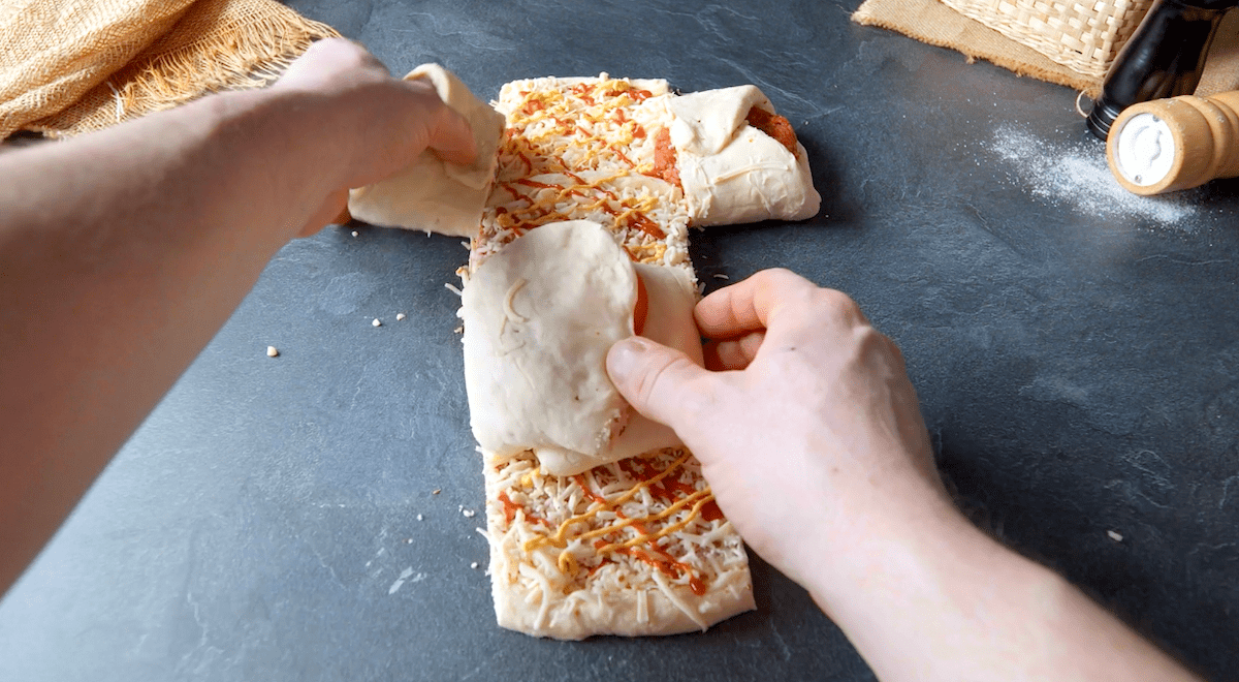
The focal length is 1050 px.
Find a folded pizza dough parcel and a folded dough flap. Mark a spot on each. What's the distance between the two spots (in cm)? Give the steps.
Folded pizza dough parcel: pixel (563, 320), depth: about 51.6 cm
Folded dough flap: pixel (546, 340), depth: about 51.2 cm
Gap across the image: about 1.2 cm
Depth gap = 51.6 - 51.2 = 0.4 cm
Distance = sqrt(gap across the image^2 + depth gap^2) = sqrt(1.2^2 + 0.4^2) = 1.3 cm
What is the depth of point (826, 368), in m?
0.423
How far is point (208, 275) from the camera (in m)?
0.388
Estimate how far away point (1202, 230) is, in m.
0.658
